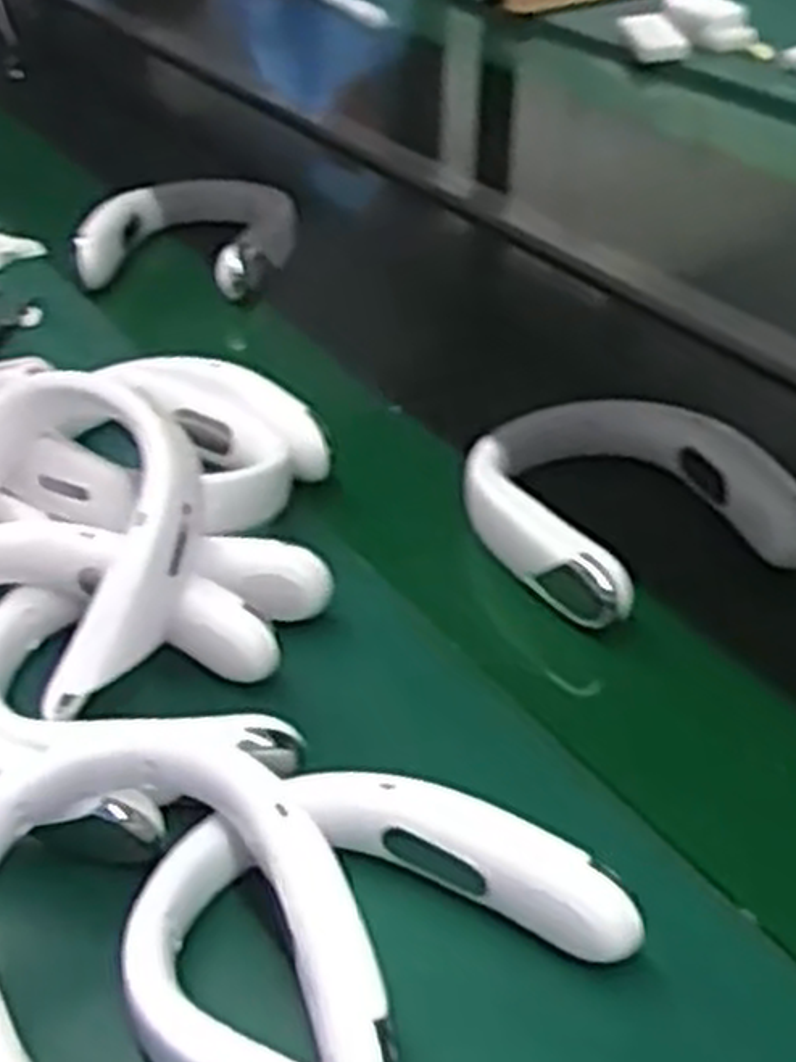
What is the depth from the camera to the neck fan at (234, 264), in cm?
128.2
